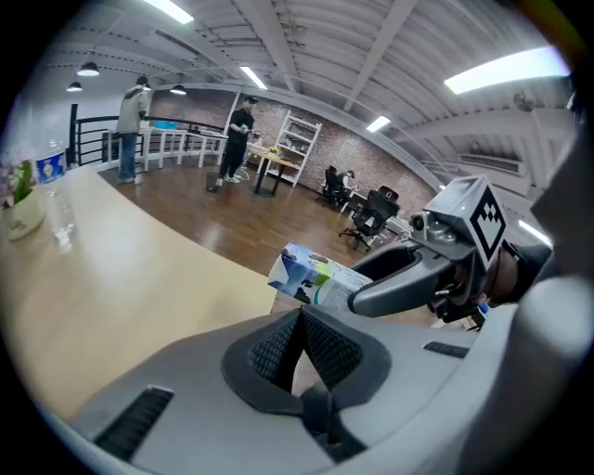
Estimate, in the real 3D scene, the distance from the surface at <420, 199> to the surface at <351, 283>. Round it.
approx. 250 inches
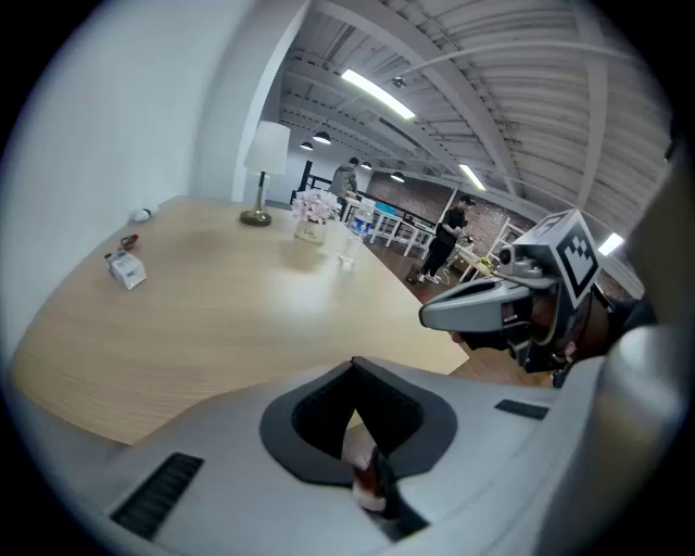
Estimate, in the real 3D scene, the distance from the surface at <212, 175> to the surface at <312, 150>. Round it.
approx. 208 inches
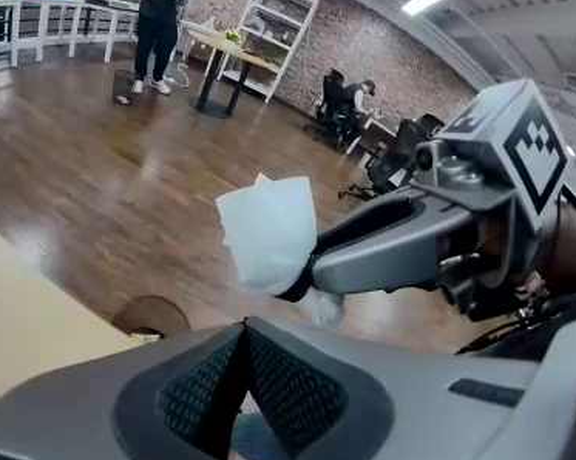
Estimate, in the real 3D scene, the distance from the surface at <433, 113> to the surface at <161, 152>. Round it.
approx. 192 inches
